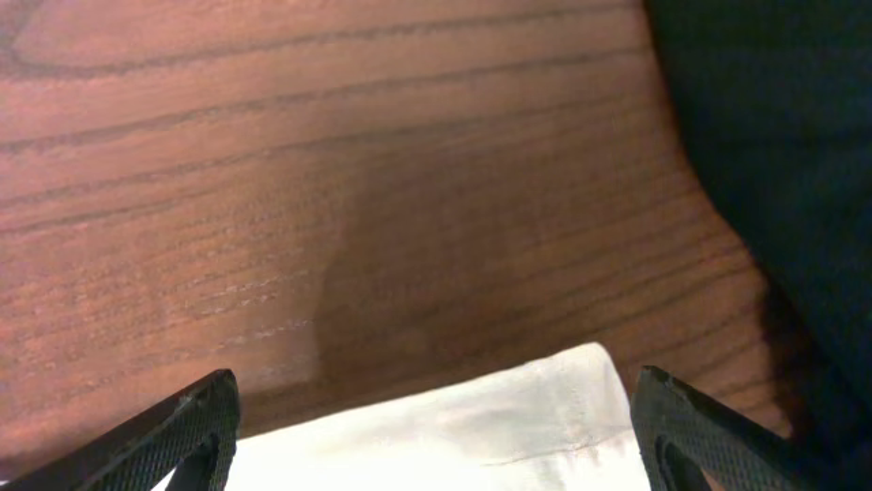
By how much, and which way, is the dark cloth at (x=777, y=162) off to the side of the gripper (centimeters)? Use signs: + is left.
Answer:
-8.9
What vertical offset, in the gripper frame, lies between the dark cloth at (x=777, y=162) and the gripper's approach axis (centimeters)? Use signs: + is down.
Answer:
-4.3
How far does the arm still need to advance before the fingertips are even with the dark cloth at (x=777, y=162) (centimeters)?
Answer:
4.1
